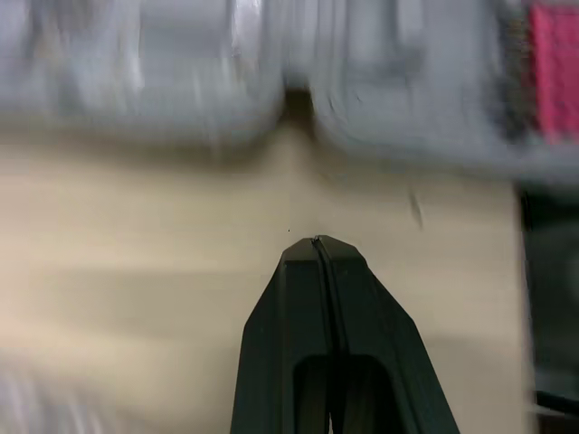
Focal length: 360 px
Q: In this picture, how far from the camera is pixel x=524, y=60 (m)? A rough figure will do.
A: 0.11m
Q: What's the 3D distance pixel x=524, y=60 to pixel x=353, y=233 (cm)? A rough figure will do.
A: 8cm
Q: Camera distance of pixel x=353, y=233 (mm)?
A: 107mm
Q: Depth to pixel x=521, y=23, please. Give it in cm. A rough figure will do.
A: 12cm
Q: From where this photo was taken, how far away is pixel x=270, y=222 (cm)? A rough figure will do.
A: 11cm
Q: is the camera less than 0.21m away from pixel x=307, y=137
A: yes
